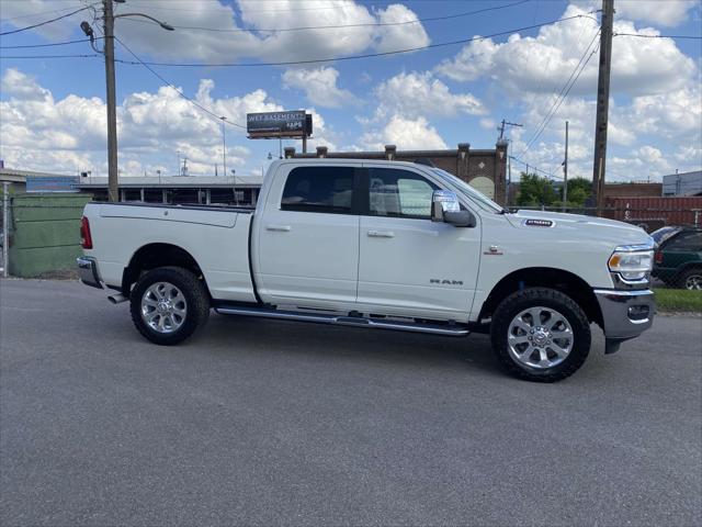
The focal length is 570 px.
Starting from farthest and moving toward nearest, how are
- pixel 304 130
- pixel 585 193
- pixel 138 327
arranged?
pixel 585 193 → pixel 304 130 → pixel 138 327

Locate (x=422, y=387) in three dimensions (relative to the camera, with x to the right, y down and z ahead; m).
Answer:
(0.64, 1.10, 5.10)

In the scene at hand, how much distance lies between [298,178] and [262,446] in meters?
3.00

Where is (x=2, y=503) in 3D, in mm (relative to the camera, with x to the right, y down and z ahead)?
(-1915, 1318, 3135)

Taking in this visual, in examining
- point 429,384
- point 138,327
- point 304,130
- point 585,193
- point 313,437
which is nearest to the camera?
point 313,437

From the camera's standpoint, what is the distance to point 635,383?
17.5 ft

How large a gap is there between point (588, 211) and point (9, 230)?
14.0 metres

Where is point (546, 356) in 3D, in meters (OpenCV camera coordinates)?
(1.81, 0.86, 5.28)

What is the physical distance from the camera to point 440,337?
6910 mm

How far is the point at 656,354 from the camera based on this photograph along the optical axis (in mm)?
6352

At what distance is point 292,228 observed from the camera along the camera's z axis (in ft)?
19.1

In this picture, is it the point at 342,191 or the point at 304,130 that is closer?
the point at 342,191

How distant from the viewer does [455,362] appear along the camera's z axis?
5.88m

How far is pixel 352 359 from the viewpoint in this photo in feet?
19.4

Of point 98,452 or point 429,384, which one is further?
point 429,384

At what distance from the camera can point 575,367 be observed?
5.19 m

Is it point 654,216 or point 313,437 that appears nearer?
point 313,437

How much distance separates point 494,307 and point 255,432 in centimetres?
275

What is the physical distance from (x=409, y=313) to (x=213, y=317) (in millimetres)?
3356

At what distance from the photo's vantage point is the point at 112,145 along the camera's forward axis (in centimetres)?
1664

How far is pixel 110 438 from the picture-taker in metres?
3.94

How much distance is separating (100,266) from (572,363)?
5.16m

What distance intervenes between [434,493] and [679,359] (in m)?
4.19
